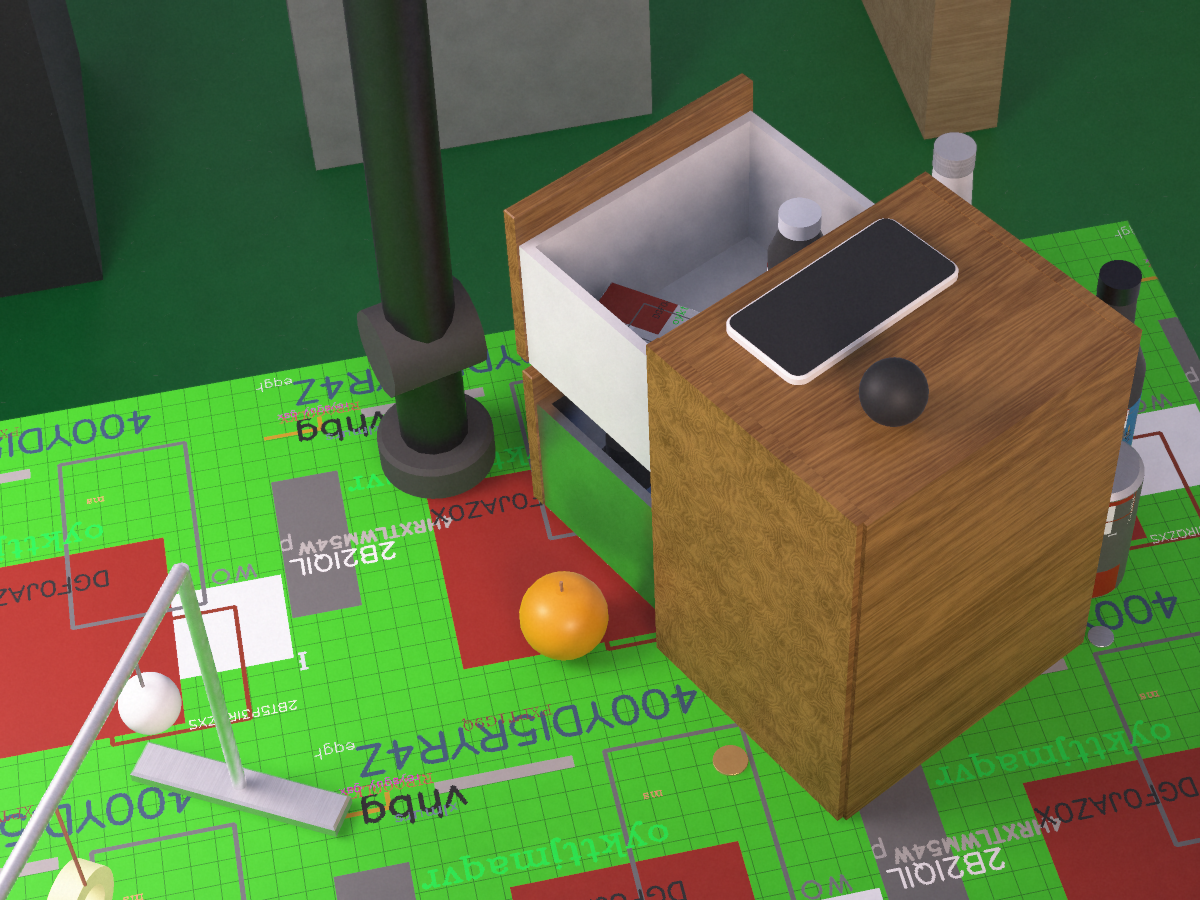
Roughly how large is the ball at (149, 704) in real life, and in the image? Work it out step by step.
True span ≈ 3.9 cm
Edge pixels: (149, 672), (149, 734)
Apparent span = 734 - 672 = 62 px
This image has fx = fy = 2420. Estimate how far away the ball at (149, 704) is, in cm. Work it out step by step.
Distance = focal length × true span / apparent span = 2420 × 3.9 / 62 = 152.2 cm
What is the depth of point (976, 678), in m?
1.708
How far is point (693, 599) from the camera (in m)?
1.711
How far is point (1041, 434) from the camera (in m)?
1.541
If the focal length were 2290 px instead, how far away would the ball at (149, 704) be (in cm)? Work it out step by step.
Distance = focal length × true span / apparent span = 2290 × 3.9 / 62 = 144.0 cm
